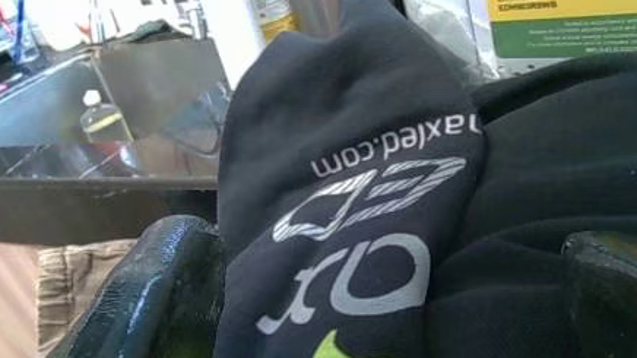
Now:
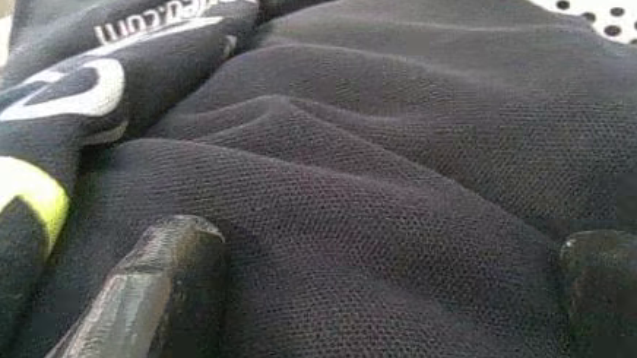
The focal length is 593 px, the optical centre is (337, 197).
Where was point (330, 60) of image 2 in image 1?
[588, 180]
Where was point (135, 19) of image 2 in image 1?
[349, 151]
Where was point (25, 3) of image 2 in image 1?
[231, 142]
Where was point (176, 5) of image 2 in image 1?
[392, 136]
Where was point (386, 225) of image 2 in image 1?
out of view
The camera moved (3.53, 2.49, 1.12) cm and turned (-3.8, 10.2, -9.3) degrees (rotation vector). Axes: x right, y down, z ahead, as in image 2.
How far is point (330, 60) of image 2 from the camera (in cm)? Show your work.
In image 1: (588, 180)
Lens distortion: small
Without the rotation = (588, 180) rotated by (3.8, -10.2, 9.3) degrees = (474, 173)
Parallax in x = 474 - 330 = 144 px
Pixels from centre = 474 - 337 = 137 px
Depth = (focal length × move right - pixels from centre × move ahead) / parallax = (593 × 3.53 - 137 × 1.12) / 144 = (2093.29 - 153.44) / 144 = 1939.85 / 144 = 13.5 cm
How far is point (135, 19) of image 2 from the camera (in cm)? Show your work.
In image 1: (349, 151)
Lens distortion: small
Without the rotation = (349, 151) rotated by (3.8, -10.2, 9.3) degrees = (253, 104)
Parallax in x = 253 - 135 = 118 px
Pixels from centre = 253 - 337 = -84 px
Depth = (focal length × move right - pixels from centre × move ahead) / parallax = (593 × 3.53 - (-84) × 1.12) / 118 = (2093.29 - (-94.08)) / 118 = 2187.37 / 118 = 18.5 cm
